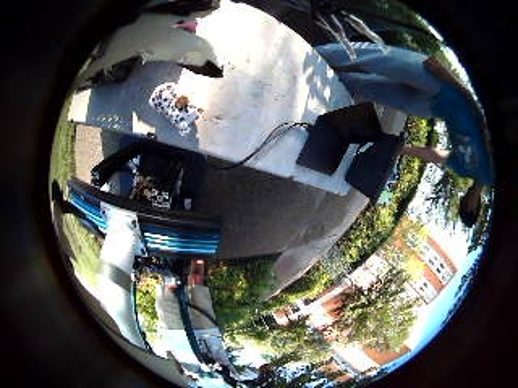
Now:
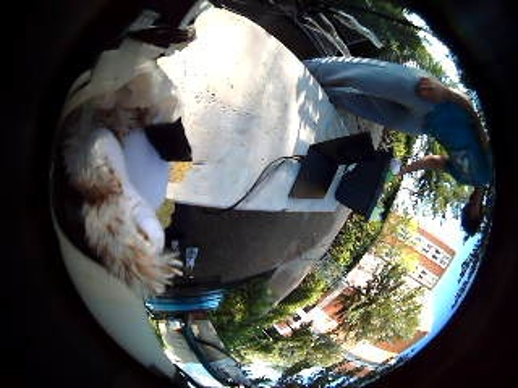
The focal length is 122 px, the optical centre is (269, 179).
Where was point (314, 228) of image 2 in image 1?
[325, 217]
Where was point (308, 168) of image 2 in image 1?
[316, 139]
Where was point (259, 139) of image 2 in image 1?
[270, 104]
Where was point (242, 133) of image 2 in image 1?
[255, 97]
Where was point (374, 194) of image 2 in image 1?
[383, 178]
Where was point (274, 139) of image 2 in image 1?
[284, 105]
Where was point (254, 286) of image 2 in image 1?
[259, 267]
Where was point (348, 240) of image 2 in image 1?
[358, 236]
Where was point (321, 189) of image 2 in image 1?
[330, 164]
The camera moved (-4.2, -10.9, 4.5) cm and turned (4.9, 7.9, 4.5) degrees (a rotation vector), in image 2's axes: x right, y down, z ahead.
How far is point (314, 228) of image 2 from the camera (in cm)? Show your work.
In image 1: (325, 217)
Lens distortion: small
Without the rotation = (325, 217) rotated by (-4.9, -7.9, -4.5) degrees = (310, 223)
Parallax in y = 223 - 228 = -5 px, too small to triangulate
Depth by eye ≈ 209.5 cm
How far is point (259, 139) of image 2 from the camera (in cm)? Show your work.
In image 1: (270, 104)
Lens distortion: too large to triangulate
Depth by eye ≈ 35.4 cm
